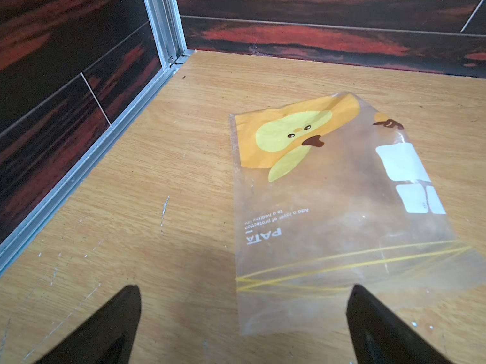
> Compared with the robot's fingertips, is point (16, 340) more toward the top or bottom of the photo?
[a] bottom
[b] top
[a] bottom
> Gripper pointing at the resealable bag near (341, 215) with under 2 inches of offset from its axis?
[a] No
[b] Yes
[a] No
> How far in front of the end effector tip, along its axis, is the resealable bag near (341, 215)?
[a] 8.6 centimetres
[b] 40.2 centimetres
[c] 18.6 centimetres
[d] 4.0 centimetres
[a] 8.6 centimetres
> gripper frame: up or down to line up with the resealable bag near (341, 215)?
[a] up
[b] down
[b] down
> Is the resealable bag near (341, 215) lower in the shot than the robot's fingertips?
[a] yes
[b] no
[b] no
